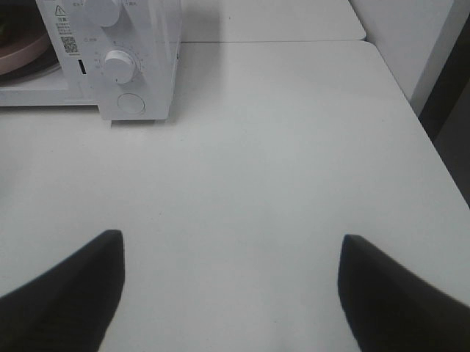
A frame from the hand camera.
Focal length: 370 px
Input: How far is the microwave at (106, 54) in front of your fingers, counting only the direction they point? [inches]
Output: 14.1 in.
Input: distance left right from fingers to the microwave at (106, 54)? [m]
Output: Left: 0.145 m.
